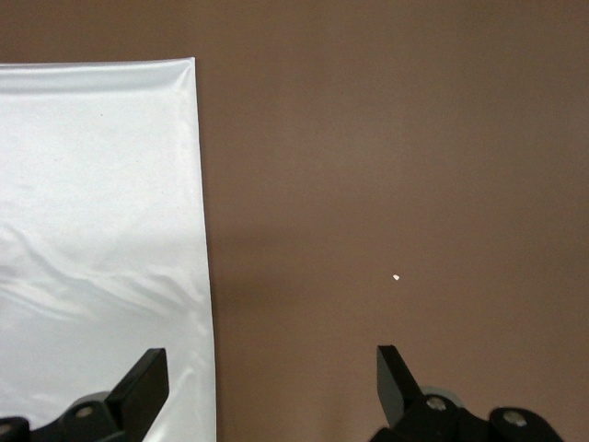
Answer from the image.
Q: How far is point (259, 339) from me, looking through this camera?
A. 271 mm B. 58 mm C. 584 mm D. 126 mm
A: C
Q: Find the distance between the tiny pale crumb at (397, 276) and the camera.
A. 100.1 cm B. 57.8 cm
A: B
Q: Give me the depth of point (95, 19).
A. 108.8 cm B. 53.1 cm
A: B
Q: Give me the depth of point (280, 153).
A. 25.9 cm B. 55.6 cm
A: B
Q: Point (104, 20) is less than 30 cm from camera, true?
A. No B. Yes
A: A
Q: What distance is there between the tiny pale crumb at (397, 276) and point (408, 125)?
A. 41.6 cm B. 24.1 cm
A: B
